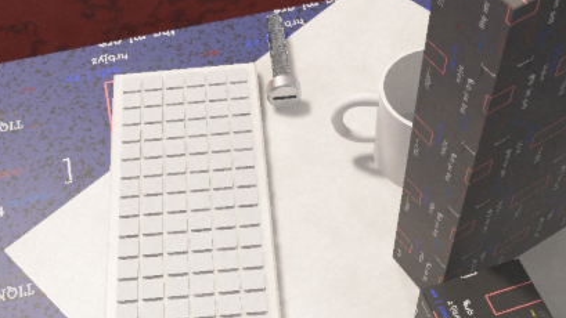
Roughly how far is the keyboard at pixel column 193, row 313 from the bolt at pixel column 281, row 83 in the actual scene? Roughly 22.0 cm
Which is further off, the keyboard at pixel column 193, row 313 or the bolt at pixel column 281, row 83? The bolt
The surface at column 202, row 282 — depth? Roughly 61.6 cm
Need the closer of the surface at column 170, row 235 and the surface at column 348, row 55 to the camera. The surface at column 170, row 235
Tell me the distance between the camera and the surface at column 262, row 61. Roughly 77.5 cm
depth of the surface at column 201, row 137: Roughly 70.0 cm
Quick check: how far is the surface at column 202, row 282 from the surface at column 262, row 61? Roughly 24.6 cm
